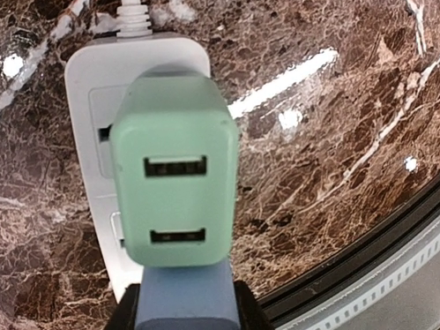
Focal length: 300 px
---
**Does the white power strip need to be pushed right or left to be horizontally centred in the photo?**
Right.

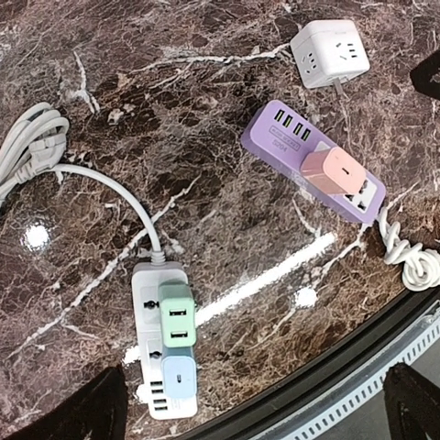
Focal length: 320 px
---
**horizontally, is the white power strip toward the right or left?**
Left.

